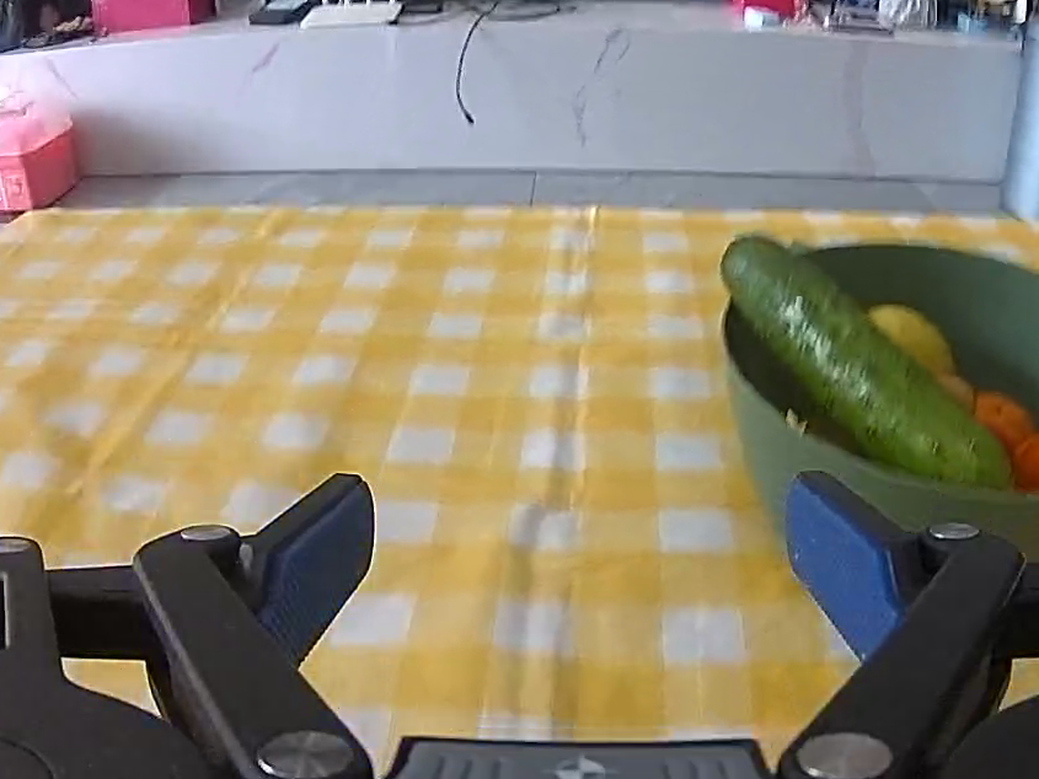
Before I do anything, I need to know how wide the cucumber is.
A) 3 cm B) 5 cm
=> A)
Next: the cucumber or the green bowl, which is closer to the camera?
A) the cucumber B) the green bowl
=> A)
